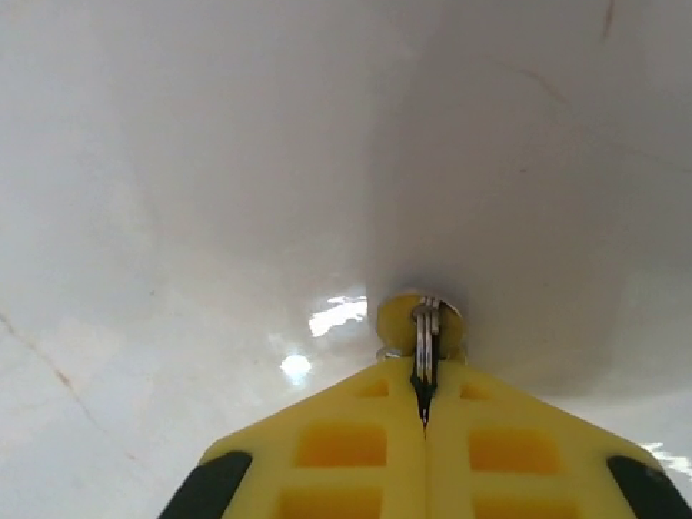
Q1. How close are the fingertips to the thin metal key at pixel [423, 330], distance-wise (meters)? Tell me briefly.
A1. 0.013 meters away.

